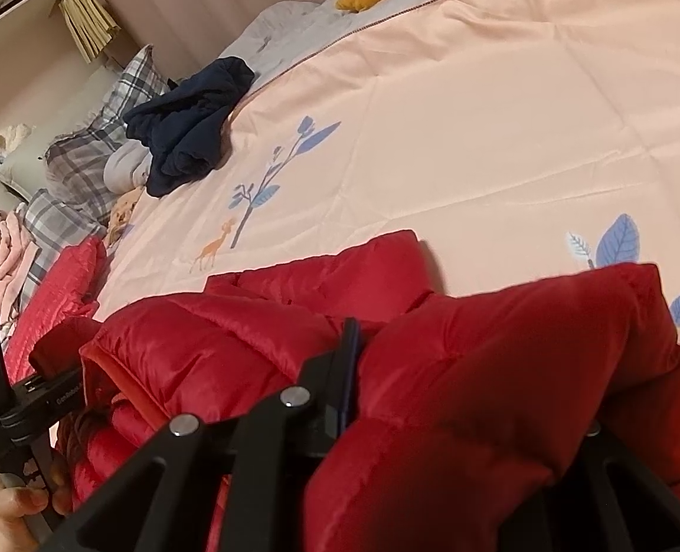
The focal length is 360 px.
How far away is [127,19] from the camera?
1077 mm

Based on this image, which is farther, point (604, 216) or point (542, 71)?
point (542, 71)

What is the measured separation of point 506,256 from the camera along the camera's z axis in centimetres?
18.3

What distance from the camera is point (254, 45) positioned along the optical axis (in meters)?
0.937

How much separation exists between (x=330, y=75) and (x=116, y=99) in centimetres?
96.0

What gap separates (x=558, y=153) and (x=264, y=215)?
0.940ft

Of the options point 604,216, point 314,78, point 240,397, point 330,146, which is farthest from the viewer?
point 314,78

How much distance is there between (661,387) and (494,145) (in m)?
0.210

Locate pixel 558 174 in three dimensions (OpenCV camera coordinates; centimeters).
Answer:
(13.5, -6.1, 19.0)

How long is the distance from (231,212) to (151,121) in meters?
0.388

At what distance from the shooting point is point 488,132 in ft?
0.820

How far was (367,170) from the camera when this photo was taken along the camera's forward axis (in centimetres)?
31.4

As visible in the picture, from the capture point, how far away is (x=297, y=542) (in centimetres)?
5.1

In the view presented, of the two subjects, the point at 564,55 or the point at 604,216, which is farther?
the point at 564,55

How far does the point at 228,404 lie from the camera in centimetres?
12.6

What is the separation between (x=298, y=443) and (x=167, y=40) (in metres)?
1.657

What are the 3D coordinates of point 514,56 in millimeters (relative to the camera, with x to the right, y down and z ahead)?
(174, -222, 289)

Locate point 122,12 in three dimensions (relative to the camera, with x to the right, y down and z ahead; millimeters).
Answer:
(-1000, -1079, 1046)

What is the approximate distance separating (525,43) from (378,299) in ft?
1.079

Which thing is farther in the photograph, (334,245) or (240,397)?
(334,245)

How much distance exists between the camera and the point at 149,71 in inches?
40.24

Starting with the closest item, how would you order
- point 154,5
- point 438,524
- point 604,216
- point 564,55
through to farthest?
1. point 438,524
2. point 604,216
3. point 564,55
4. point 154,5

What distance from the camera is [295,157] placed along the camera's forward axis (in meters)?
0.421
